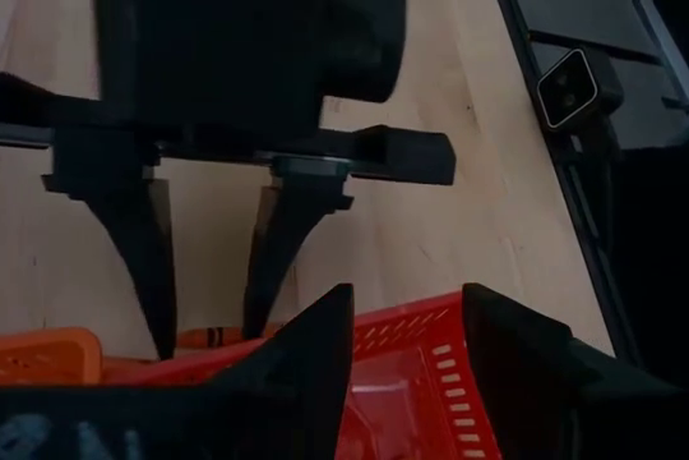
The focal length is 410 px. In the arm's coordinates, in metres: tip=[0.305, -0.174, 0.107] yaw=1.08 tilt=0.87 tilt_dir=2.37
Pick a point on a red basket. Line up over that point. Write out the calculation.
Red basket: at (416, 419)
Where the gripper would land: (327, 371)
Error right in the image: about 0.047 m
Error up in the image: about -0.022 m
Image right, in the arm's axes = (cos(yaw), sin(yaw)) = (cos(1.08), sin(1.08)) = (0.471, 0.882)
Image up, in the arm's axes = (-sin(yaw), cos(yaw)) = (-0.882, 0.471)
Move = error right * image right + error up * image up = 0.047 * (0.471, 0.882) + (-0.022) * (-0.882, 0.471) = (0.042, 0.031) m
New position = tip + move = (0.305, -0.174) + (0.042, 0.031) = (0.347, -0.143) m
Distance to move = sqrt(0.042^2 + 0.031^2) = 0.052 m
Lined up already (within 0.02 m)? 0.052 >= 0.02, so no
